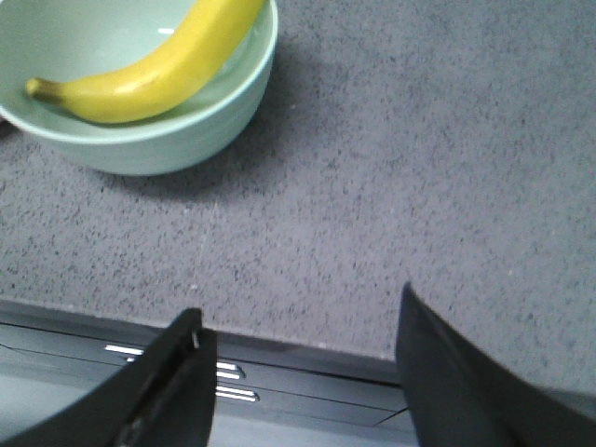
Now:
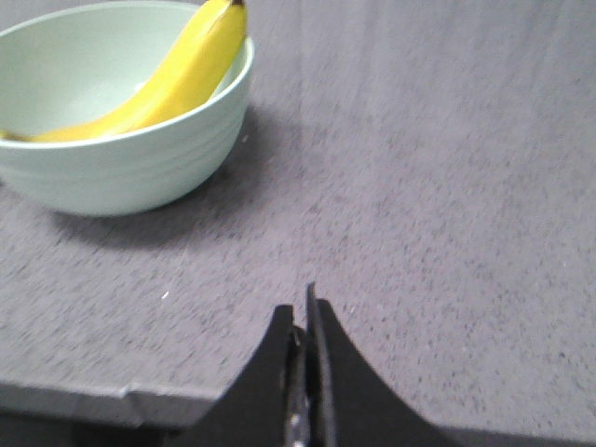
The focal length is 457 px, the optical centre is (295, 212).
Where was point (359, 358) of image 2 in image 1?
on the gripper
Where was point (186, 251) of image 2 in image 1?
[217, 204]
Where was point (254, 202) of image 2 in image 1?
[278, 155]
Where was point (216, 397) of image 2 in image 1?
[250, 335]
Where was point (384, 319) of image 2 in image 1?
[386, 278]
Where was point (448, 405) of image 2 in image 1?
hidden
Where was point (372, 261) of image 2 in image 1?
[382, 221]
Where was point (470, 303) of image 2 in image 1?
[462, 266]
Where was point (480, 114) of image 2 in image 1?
[506, 58]
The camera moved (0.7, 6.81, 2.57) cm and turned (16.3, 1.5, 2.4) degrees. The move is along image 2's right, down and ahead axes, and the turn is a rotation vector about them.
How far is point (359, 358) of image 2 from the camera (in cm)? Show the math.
Same point in image 1: it moves with the camera, so can't triangulate
Depth by eye ≈ 8.6 cm
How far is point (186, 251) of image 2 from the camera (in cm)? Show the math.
Same point in image 1: (217, 204)
Lens distortion: small
Corrected for the turn = (217, 204) rotated by (-16.3, -1.5, -2.4) degrees = (204, 341)
Parallax in y = 341 - 251 = 90 px
Pixels from centre = 341 - 212 = 129 px
Depth = (focal length · move down - pixels from centre · move ahead) / parallax = (457 · 6.81 - 129 · 2.57) / 90 = (3112.17 - 331.53) / 90 = 2780.64 / 90 = 30.9 cm
